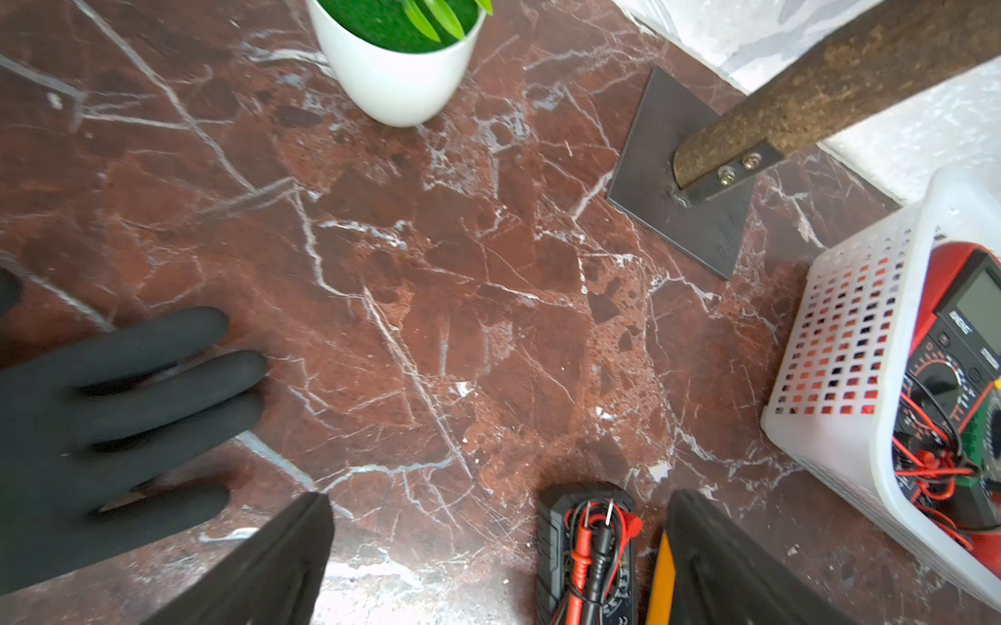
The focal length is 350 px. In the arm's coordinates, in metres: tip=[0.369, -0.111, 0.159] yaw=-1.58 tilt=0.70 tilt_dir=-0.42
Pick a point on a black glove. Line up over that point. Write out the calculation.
Black glove: at (108, 423)
Spot straight below the gripper: (427, 428)
Offset right in the picture ≈ -0.153 m
Offset up in the picture ≈ 0.013 m
Picture right, in the arm's axes = (cos(yaw), sin(yaw)) = (cos(-1.58), sin(-1.58)) = (-0.009, -1.000)
Picture up, in the arm's axes = (-sin(yaw), cos(yaw)) = (1.000, -0.009)
Move = offset right × picture right + offset up × picture up = -0.153 × (-0.009, -1.000) + 0.013 × (1.000, -0.009) = (0.014, 0.153) m
Goal = tip + move = (0.369, -0.111) + (0.014, 0.153) = (0.383, 0.042) m
Distance to move = √(0.014² + 0.153²) = 0.154 m
Lined up before the move (within 0.02 m)? 0.154 ≥ 0.02, so no
